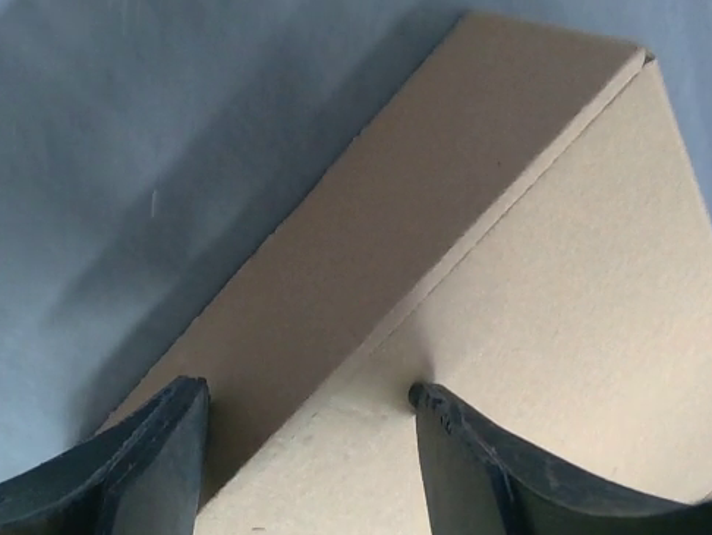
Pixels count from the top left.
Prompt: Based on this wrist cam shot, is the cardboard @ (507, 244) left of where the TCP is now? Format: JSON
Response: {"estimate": false}

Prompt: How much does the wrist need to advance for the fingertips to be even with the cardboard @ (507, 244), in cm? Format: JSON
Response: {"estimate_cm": 1.5}

